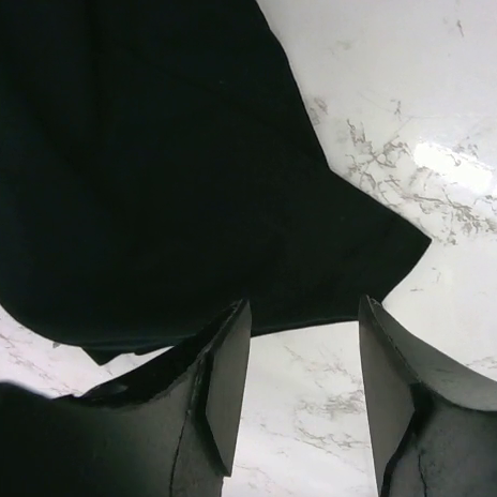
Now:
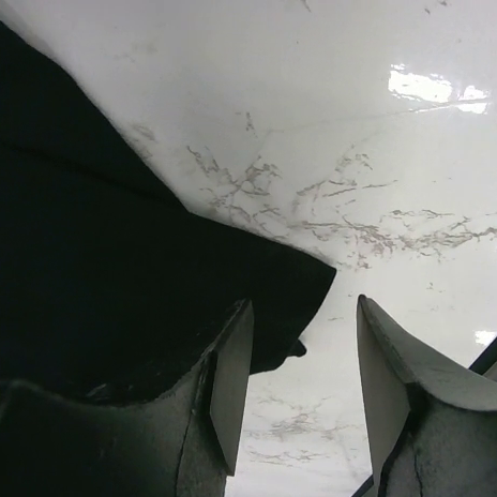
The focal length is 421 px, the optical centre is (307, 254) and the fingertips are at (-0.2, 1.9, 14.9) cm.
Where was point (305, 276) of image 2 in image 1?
[404, 243]
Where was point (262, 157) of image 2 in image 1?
[400, 137]
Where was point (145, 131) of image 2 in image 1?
[321, 104]
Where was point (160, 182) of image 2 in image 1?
[318, 144]
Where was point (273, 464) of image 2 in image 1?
[315, 447]
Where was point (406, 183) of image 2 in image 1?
out of view
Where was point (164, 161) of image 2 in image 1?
[327, 128]
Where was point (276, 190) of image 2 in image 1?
[402, 164]
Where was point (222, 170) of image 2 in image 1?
[366, 142]
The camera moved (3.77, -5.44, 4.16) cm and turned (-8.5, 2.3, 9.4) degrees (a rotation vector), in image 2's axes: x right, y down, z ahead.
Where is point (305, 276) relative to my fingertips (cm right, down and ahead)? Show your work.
In image 1: (404, 243)
Lens distortion: small
Corrected for the turn = (404, 243) rotated by (8.5, -2.3, -9.4) degrees = (380, 166)
Disparity in y = 166 - 276 = -110 px
Pixels from centre = 166 - 254 = -88 px
Depth = (focal length * move down - pixels from centre * move ahead) / disparity = (421 * (-5.44) - (-88) * 4.16) / (-110) = (-2290.24 - (-366.08)) / (-110) = -1924.16 / (-110) = 17.5 cm
Right of the camera = (x - centre x) * depth / focal length = (305 - 307) * 17.5 / 421 = -0.1 cm
Down from the camera = (y - centre y) * depth / focal length = (276 - 254) * 17.5 / 421 = 0.9 cm
Offset = (right, down, depth) - fingertips = (-0.1, 0.9, 17.5) - (-0.2, 1.9, 14.9) = (0.1, -1.0, 2.6) cm
Would closing now pinch that exact spot? no
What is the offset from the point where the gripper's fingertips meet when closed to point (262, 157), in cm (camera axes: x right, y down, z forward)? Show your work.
In image 1: (400, 137)
Lens distortion: small
Corrected for the turn = (400, 137) rotated by (8.5, -2.3, -9.4) degrees = (361, 54)
Disparity in y = 54 - 157 = -103 px
Pixels from centre = 54 - 254 = -200 px
Depth = (focal length * move down - pixels from centre * move ahead) / disparity = (421 * (-5.44) - (-200) * 4.16) / (-103) = (-2290.24 - (-832)) / (-103) = -1458.24 / (-103) = 14.2 cm
Right of the camera = (x - centre x) * depth / focal length = (262 - 307) * 14.2 / 421 = -1.5 cm
Down from the camera = (y - centre y) * depth / focal length = (157 - 254) * 14.2 / 421 = -3.3 cm
Offset = (right, down, depth) - fingertips = (-1.5, -3.3, 14.2) - (-0.2, 1.9, 14.9) = (-1.3, -5.2, -0.7) cm
Would closing now pinch that exact spot? no
